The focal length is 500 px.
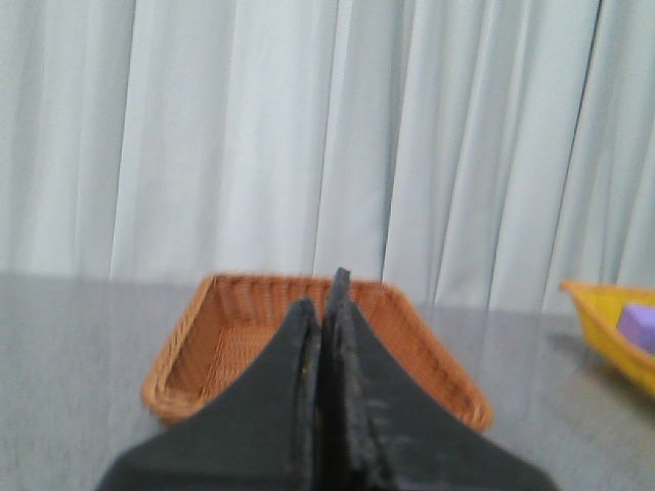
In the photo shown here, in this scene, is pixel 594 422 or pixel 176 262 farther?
pixel 176 262

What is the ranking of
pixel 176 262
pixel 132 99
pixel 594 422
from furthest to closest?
pixel 176 262 → pixel 132 99 → pixel 594 422

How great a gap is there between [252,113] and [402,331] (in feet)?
1.370

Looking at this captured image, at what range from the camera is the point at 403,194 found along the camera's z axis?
80.3cm

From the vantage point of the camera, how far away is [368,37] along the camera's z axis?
0.761m

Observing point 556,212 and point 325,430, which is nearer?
point 325,430

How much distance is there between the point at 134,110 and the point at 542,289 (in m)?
0.721

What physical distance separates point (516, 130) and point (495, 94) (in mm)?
69

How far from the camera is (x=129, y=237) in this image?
787 mm

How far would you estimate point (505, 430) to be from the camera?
455mm

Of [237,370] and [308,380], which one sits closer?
[308,380]

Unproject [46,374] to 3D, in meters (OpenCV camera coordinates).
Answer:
(-0.262, 0.141, 0.470)

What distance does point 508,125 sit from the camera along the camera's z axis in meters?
0.816

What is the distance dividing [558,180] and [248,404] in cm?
85.8

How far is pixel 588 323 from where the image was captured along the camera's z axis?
0.627 meters

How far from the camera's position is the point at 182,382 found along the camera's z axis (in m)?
0.386

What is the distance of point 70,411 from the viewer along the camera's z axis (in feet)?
1.349

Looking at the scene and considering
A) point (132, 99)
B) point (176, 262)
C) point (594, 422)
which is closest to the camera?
point (594, 422)

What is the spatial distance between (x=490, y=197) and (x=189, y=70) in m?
0.519

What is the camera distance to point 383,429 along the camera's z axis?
0.066 m

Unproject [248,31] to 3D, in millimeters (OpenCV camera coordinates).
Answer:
(-119, -284, 747)

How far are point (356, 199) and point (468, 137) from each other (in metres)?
0.203

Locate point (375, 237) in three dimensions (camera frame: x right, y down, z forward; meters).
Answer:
(0.076, 0.024, 0.819)
